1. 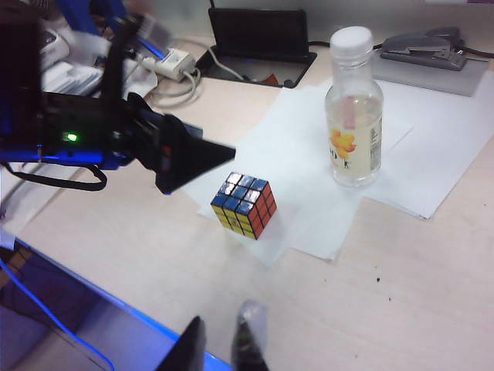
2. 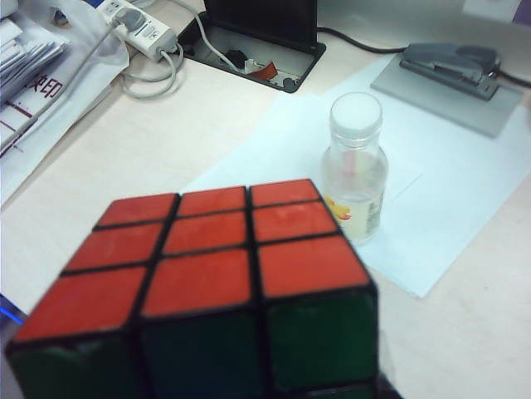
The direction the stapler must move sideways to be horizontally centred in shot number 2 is left.
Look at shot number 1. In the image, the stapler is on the right.
